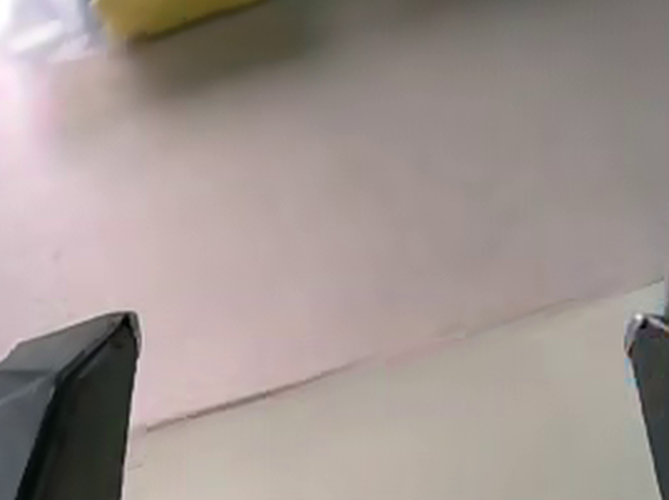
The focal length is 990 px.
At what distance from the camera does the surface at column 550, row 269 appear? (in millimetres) Its depth is about 296 millimetres.
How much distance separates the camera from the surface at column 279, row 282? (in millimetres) I'd estimate 307 millimetres.
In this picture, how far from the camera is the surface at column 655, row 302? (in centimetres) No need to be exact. I'd say 28 centimetres.
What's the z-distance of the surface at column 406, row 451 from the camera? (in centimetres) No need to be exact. Estimated at 26 centimetres.
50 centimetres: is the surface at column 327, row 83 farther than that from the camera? No.
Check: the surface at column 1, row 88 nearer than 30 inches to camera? Yes.
